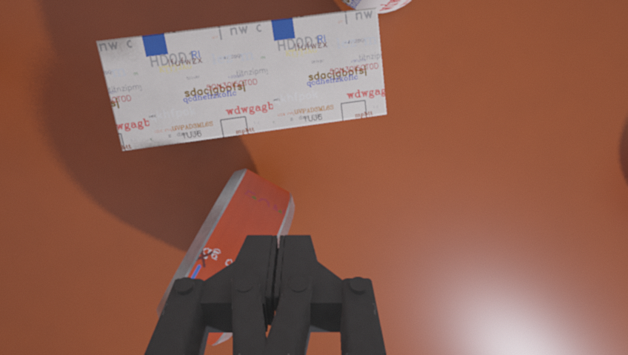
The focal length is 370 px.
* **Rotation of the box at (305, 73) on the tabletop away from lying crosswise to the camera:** 8°
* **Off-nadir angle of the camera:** 12°
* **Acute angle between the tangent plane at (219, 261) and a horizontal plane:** 15°
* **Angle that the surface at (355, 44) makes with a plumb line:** 90°
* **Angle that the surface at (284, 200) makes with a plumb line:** 14°
